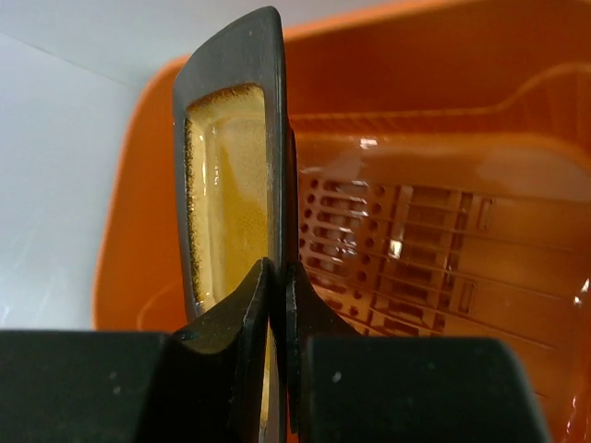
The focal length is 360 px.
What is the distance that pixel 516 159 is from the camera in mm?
254

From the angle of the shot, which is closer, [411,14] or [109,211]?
[411,14]

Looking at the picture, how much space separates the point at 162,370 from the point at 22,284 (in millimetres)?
770

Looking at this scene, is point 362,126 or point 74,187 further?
point 74,187

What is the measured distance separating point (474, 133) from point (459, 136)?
0.45 inches

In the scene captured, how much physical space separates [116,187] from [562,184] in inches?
14.15

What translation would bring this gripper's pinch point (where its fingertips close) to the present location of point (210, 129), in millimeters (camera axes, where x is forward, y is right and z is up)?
(66, -45, 75)

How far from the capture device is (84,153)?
2.208ft

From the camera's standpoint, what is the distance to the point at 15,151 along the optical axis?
1.956ft

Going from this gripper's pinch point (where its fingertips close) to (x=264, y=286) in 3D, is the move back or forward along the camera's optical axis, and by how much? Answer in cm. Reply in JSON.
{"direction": "back", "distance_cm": 3.0}

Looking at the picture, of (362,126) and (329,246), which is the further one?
(329,246)

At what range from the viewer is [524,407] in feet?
0.098

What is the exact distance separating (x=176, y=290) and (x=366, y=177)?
234 mm

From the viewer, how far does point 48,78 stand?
60.9cm

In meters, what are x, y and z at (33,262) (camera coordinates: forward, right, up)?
(0.648, -0.475, -0.064)

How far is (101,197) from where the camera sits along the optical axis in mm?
711

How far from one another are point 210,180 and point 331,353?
7.80 inches

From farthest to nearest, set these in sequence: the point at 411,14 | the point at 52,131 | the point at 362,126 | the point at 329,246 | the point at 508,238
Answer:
the point at 52,131 → the point at 329,246 → the point at 362,126 → the point at 508,238 → the point at 411,14

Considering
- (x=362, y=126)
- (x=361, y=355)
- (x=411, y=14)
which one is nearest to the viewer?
(x=361, y=355)

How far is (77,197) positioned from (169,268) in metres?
0.416

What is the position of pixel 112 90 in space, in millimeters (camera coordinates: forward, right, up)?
(686, -351, 261)

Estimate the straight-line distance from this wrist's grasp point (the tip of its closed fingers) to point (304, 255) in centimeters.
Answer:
21.1

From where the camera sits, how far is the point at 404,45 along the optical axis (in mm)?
188

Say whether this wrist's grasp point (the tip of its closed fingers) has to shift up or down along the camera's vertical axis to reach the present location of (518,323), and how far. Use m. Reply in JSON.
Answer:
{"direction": "down", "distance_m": 0.049}

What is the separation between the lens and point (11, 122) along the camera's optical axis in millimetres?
585

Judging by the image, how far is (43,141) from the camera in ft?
2.042

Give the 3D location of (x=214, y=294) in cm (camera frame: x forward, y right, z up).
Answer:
(22.6, -5.1, -4.2)
